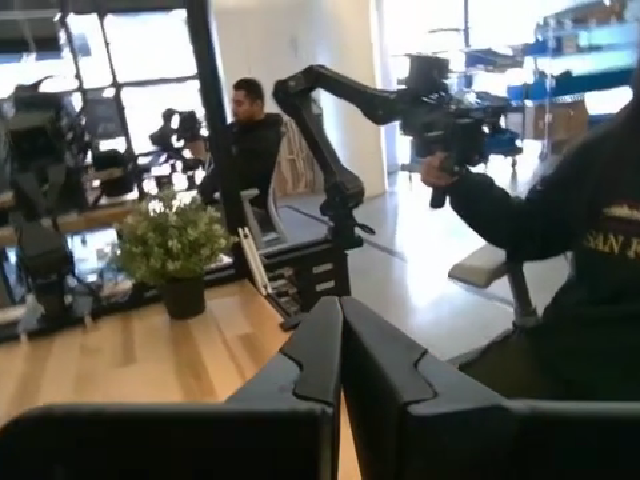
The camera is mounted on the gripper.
Input: Depth of the spot at (x=99, y=322) from the viewer, in inches? No need to be exact. Reply in plain English.
Output: Close to 32 inches.
Input: Camera-to-spot at (x=432, y=59) range, in inches? No need to be exact. Reply in plain English.
Output: The spot at (x=432, y=59) sits about 31 inches away.
Input: I want to know how far the spot at (x=504, y=308) is from the camera. Use inches. No need to be exact. Reply in plain English.
Output: It's roughly 104 inches from the lens.
Input: For this image, determine the depth of the spot at (x=583, y=222). Use inches. No need to be exact. Reply in plain English.
Output: Estimated at 30 inches.
Input: Could you estimate how far the spot at (x=139, y=274) is from the camera, in inches? No need to be exact. Reply in plain English.
Output: Approximately 27 inches.
Input: Would you say the spot at (x=322, y=332) is behind the spot at (x=336, y=259), depth-wise, from the camera's view? Answer yes or no.
Output: no
